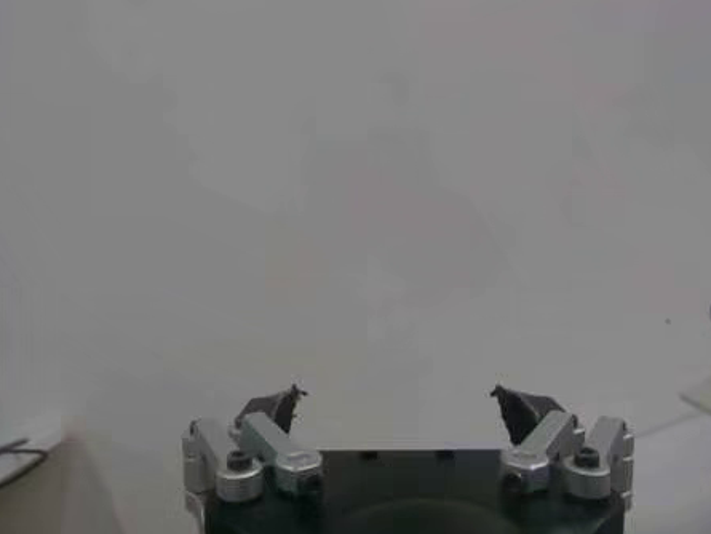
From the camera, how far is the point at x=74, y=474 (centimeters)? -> It's 65.2 centimeters away.
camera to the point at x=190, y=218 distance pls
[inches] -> 24.4 inches or so.
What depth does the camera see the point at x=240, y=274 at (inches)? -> Depth: 24.7 inches.
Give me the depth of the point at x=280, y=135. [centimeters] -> Approximately 61.2 centimeters.
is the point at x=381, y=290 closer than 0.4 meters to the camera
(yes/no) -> no
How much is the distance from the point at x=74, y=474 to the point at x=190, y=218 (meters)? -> That's roughly 0.352 meters.
